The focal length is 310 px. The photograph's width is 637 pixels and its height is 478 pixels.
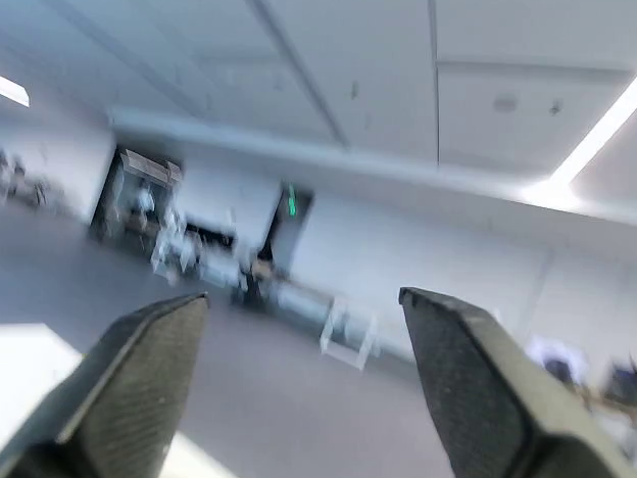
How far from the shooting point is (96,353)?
0.198 ft

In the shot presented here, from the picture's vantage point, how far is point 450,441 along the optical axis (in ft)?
0.225

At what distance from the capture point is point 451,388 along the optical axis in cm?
6.9

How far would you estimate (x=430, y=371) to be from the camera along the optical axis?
0.260 feet

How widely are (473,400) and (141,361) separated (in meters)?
0.070

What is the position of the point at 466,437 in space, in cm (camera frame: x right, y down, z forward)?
(3.2, 4.2, 6.3)

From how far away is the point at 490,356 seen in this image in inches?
2.36

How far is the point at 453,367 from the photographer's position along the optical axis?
2.69 inches

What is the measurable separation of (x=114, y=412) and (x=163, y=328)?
0.020 meters

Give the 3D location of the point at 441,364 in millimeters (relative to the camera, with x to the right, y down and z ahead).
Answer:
(30, 31, 74)

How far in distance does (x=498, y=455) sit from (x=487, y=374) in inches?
0.56

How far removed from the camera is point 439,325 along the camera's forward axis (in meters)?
0.076

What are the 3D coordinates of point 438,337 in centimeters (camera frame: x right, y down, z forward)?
(3.0, 2.5, 7.6)

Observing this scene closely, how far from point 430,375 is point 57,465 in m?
0.079

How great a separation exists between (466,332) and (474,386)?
11 millimetres

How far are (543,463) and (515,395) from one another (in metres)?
0.010

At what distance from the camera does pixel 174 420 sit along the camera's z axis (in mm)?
74

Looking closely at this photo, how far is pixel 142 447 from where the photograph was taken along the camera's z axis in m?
0.061
